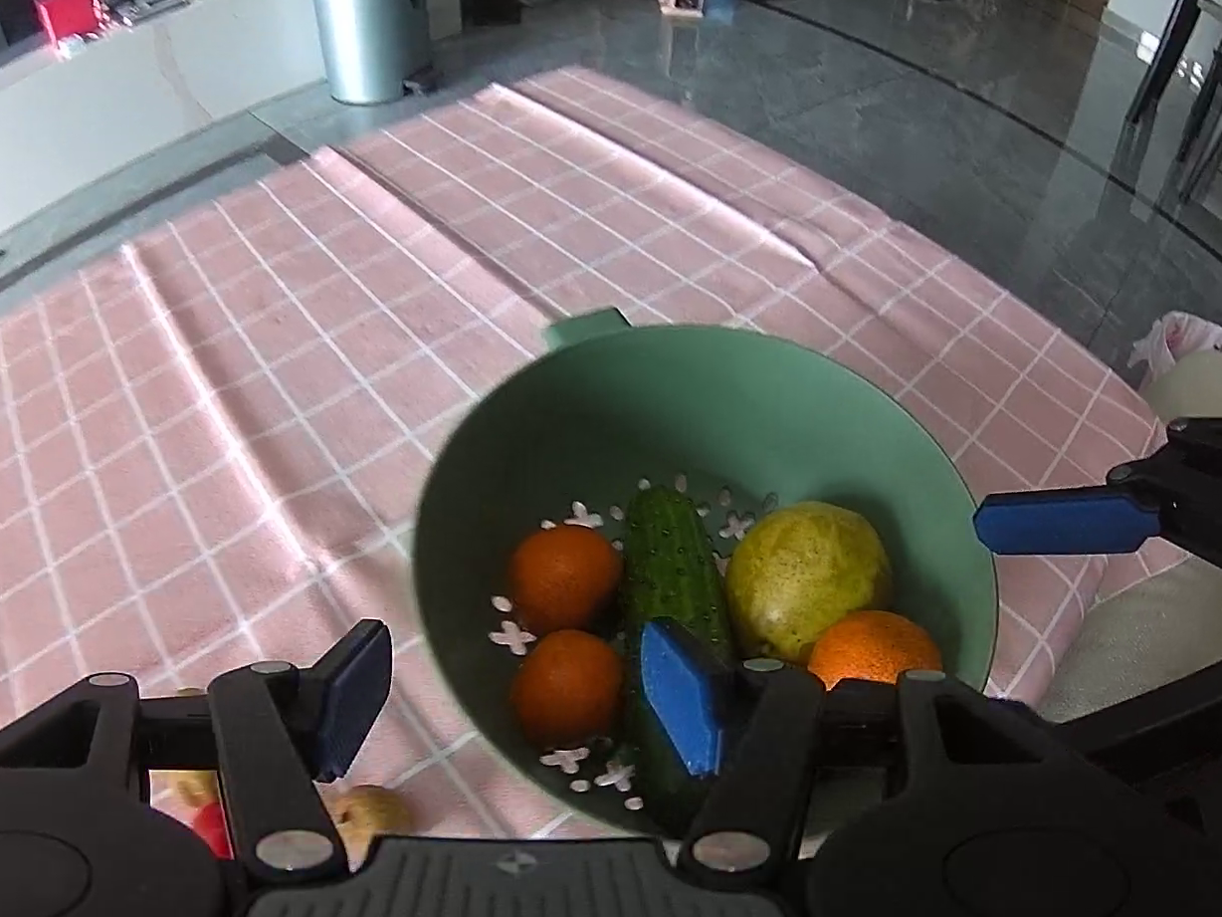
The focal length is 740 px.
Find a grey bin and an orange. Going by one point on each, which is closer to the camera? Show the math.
Grey bin: pixel (368, 8), depth: about 133.5 cm
Orange: pixel (567, 685), depth: about 23.8 cm
Depths: 23.8 < 133.5
Closer to the camera: orange
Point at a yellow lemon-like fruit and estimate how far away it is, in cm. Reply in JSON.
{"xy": [806, 575], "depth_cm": 24.0}
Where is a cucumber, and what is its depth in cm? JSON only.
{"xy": [672, 561], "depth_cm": 26.6}
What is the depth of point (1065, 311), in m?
1.05
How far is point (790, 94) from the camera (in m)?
1.52
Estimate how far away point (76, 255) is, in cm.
123.2
